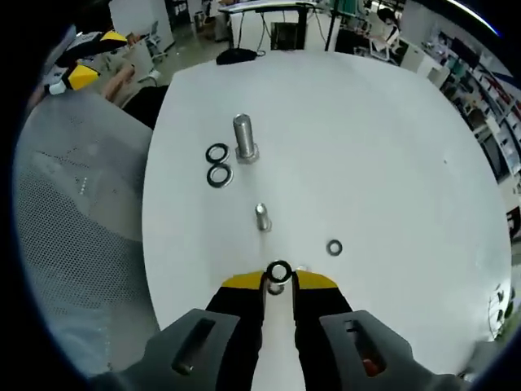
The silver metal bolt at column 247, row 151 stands 6.8 cm high.
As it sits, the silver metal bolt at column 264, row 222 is 6.0 cm tall.
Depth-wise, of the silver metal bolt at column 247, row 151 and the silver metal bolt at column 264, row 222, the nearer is the silver metal bolt at column 264, row 222.
